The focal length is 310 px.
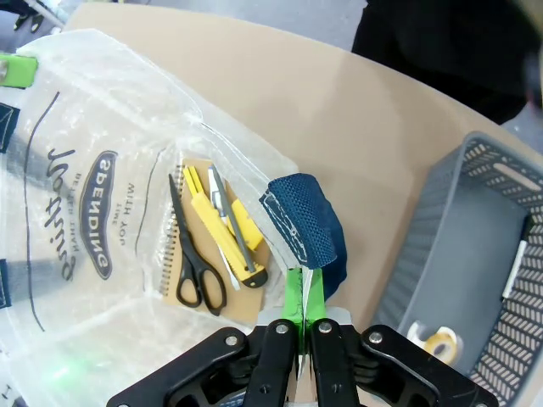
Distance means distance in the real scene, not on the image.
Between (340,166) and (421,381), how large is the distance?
31.5cm

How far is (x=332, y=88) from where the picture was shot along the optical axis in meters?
0.374

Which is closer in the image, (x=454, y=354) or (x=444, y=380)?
(x=444, y=380)

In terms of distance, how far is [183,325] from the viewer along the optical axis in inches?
13.55

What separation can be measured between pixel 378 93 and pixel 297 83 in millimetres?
107

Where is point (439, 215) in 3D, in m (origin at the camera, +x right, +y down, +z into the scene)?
(0.146, 0.005, 0.248)

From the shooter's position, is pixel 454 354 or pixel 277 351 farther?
pixel 454 354

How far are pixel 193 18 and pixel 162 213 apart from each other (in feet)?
0.997

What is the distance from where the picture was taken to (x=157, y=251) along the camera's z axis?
1.178ft

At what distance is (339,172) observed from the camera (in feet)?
1.203

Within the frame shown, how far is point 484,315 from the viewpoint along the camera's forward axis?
314 millimetres

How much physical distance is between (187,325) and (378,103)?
1.202 feet

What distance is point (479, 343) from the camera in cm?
31.1

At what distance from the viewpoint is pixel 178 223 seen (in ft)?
1.170

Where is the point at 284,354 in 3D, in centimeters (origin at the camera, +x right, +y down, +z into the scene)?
(0.3, 4.4, 8.6)

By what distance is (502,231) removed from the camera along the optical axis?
0.320 m
